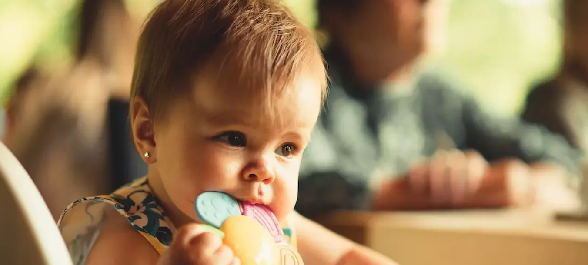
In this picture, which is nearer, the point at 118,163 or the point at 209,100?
the point at 209,100

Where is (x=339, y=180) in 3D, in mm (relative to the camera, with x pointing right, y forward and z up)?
(82, 1004, -87)

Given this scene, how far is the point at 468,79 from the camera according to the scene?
1711 millimetres

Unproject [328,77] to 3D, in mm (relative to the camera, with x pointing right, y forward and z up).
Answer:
(33, 541, 53)

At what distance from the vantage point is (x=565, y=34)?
1.79 metres

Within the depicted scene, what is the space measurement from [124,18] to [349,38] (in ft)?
1.65

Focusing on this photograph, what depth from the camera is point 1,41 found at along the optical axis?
3.71ft

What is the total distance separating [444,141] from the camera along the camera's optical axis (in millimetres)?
1457

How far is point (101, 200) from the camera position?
1.63 feet

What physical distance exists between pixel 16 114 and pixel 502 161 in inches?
45.4

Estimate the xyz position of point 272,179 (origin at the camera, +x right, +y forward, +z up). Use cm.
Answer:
(-2, 47, -4)

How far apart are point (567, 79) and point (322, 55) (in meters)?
1.46

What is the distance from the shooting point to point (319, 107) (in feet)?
1.66

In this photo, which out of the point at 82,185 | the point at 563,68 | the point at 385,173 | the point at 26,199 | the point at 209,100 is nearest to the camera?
the point at 26,199

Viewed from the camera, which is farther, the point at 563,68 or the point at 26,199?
the point at 563,68

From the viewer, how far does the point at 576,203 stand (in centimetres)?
123

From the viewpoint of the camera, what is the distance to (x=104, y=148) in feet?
3.24

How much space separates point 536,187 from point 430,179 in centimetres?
26

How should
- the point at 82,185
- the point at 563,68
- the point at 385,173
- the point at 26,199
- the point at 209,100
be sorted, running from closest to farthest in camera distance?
the point at 26,199
the point at 209,100
the point at 82,185
the point at 385,173
the point at 563,68

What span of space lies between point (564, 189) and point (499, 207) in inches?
11.5

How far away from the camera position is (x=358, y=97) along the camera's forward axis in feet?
4.22

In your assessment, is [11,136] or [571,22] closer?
[11,136]

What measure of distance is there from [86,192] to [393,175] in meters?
0.63
